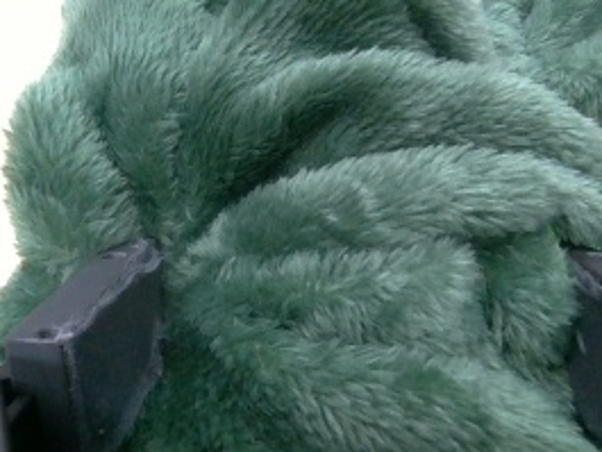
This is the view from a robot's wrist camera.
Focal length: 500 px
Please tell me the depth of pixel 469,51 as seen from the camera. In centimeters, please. 8.8
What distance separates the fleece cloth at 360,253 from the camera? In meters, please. 0.079
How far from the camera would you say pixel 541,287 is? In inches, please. 3.1
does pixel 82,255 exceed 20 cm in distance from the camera No.
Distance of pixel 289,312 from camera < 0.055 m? No.
